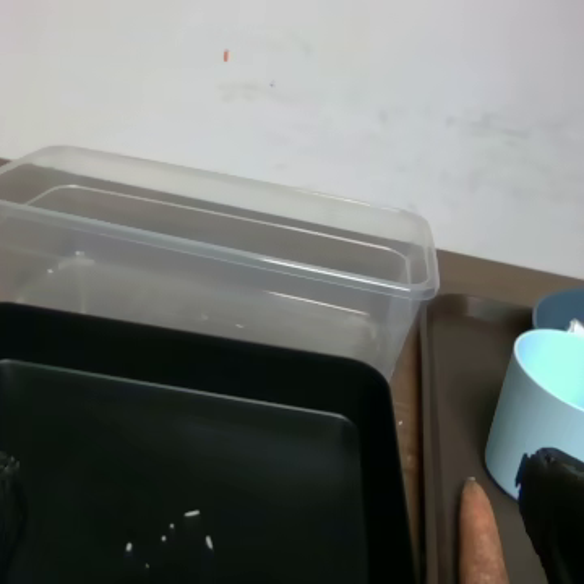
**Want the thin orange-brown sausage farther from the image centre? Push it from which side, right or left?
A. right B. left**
B. left

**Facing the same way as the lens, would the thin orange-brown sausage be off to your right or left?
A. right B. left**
A. right

